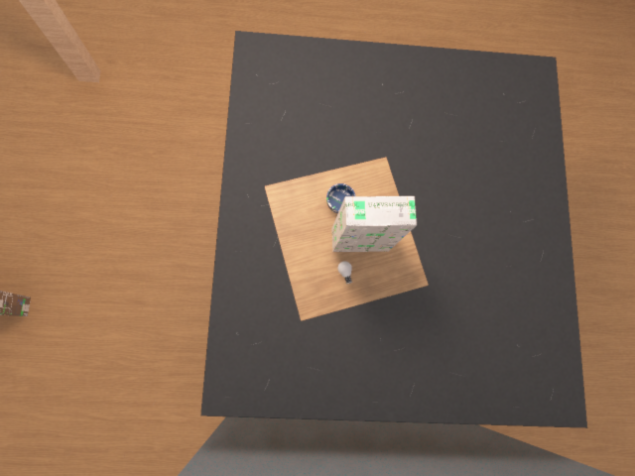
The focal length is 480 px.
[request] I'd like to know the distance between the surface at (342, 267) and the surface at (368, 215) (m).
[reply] about 0.231 meters
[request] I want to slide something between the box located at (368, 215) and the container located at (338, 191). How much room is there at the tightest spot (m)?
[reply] about 0.033 meters
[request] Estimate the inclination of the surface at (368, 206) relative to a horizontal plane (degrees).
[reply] about 0°
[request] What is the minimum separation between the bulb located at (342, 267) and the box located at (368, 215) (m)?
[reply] about 0.027 meters
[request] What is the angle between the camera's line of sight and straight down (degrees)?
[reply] about 14°
